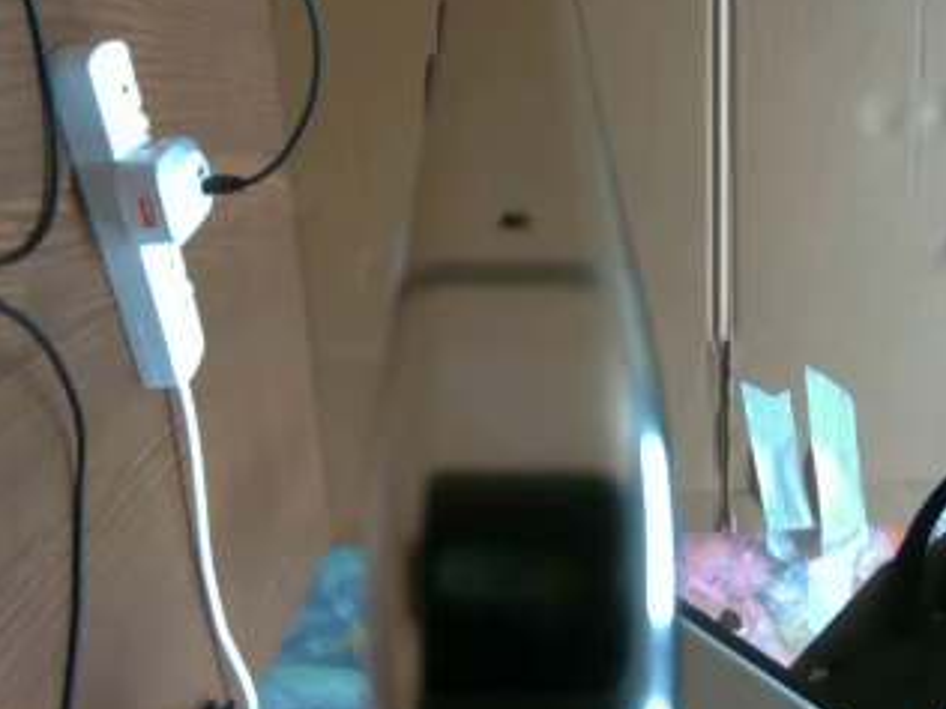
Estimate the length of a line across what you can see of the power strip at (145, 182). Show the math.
True size ≈ 19.8 cm
Edge pixels: (102, 44), (200, 355)
Size in the image = √((200 − 102)² + (355 − 44)²) = 326 px
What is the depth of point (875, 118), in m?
0.97
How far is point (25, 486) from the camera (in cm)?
46.3
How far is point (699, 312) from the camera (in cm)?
103.0
